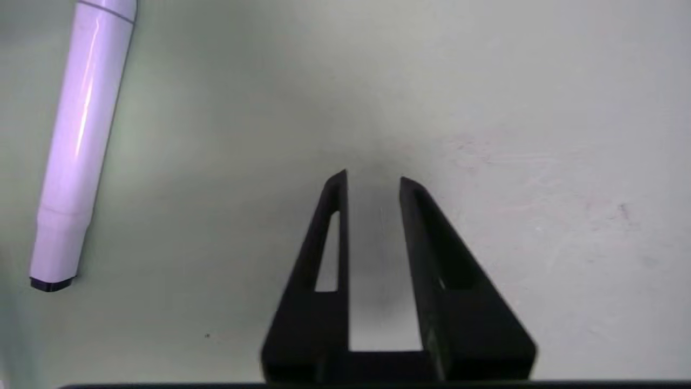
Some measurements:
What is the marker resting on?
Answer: The marker is lying on a pale, lightly scuffed flat surface.
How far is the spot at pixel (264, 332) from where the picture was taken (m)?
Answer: The depth of the spot at pixel (264, 332) is 0.153 m.
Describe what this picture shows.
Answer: A black two-fingered gripper points over a pale, slightly marked surface, with a light purple or white marker with a black end lying at the left.
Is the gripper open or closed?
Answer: The gripper is partly open, with a gap between its two fingers and nothing held in it.
